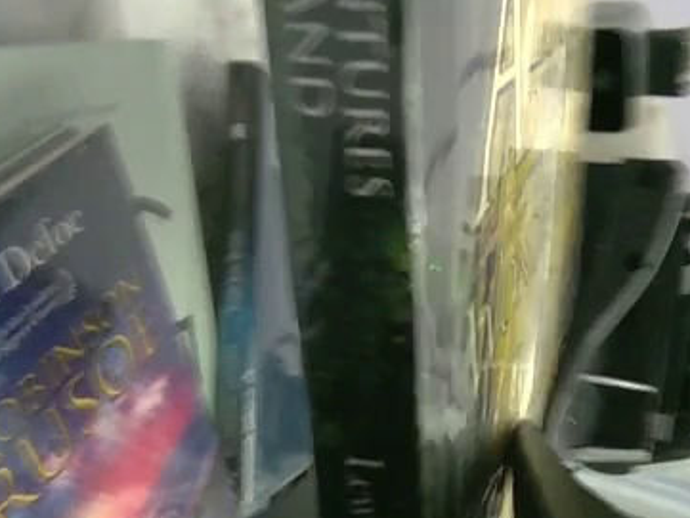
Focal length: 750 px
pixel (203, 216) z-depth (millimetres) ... 391
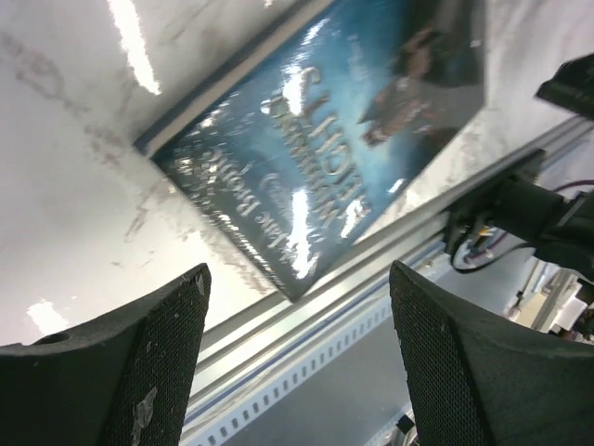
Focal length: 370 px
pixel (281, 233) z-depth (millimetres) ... 205
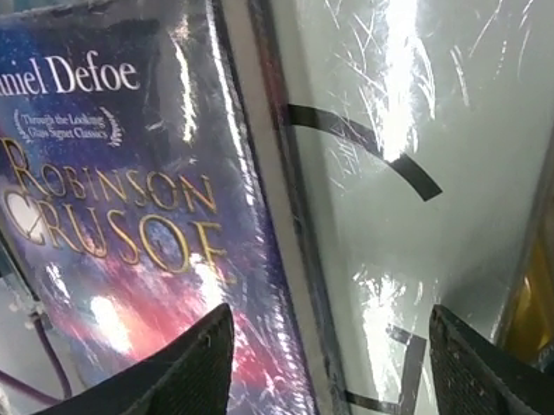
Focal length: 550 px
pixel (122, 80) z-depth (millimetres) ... 153
